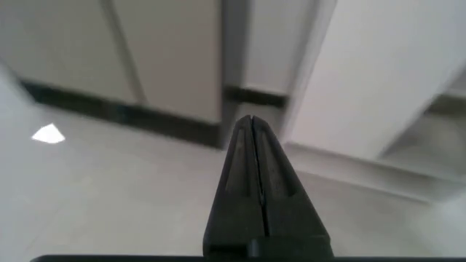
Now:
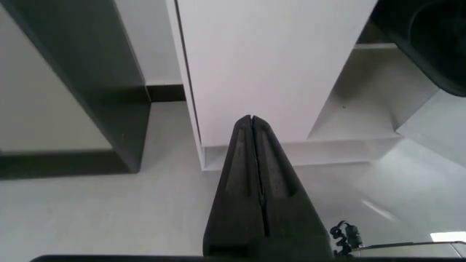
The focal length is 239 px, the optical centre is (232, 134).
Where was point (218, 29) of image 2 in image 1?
[339, 57]
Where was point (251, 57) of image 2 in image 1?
[354, 82]
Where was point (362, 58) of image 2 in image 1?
[443, 105]
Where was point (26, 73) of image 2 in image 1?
[196, 59]
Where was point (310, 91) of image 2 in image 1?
[392, 119]
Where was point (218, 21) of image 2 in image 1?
[341, 52]
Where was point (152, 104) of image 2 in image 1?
[243, 103]
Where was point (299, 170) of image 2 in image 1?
[357, 189]
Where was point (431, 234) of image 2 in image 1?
out of view
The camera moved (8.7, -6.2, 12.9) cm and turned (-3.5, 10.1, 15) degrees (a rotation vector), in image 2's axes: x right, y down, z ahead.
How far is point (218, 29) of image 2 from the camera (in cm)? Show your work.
Match in image 1: (339, 57)
Lens distortion: small
With the camera's turn undone = (339, 57) rotated by (3.5, -10.1, -15) degrees = (270, 26)
Parallax in x = 270 - 218 = 52 px
Pixels from centre = 270 - 232 = 38 px
Depth = (focal length · move right - pixels from centre · move ahead) / parallax = (239 · 8.7 - 38 · 12.9) / 52 = (2079.3 - 490.2) / 52 = 1589.1 / 52 = 30.6 cm
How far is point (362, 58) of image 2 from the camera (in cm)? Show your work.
Match in image 1: (443, 105)
Lens distortion: small
With the camera's turn undone = (443, 105) rotated by (3.5, -10.1, -15) degrees = (366, 52)
Parallax in y = 52 - 58 = -6 px, too small to triangulate
Depth ≈ 64.1 cm
